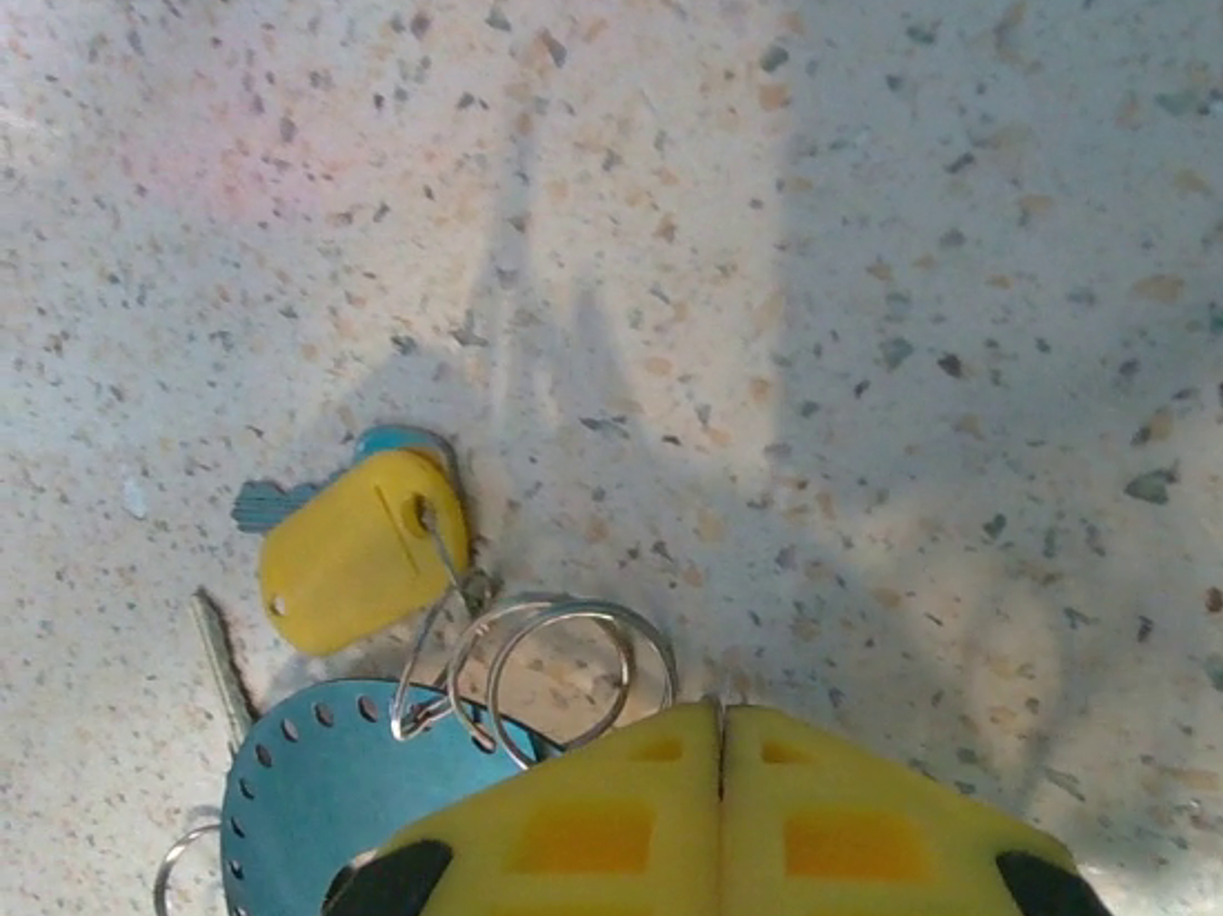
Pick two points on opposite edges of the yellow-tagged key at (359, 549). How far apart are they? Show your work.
Real span ≈ 2.2 cm
Opposite edges: (319, 493), (406, 614)
Apparent span = √((406 - 319)² + (614 - 493)²) = 149 px
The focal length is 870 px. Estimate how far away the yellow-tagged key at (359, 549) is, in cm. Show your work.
Depth = focal length · real span / apparent span = 870 · 2.2 / 149 = 12.8 cm
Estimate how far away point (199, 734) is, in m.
0.17
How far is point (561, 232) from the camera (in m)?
0.10
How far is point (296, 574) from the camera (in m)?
0.13
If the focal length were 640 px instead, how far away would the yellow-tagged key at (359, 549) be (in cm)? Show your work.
Depth = focal length · real span / apparent span = 640 · 2.2 / 149 = 9.4 cm
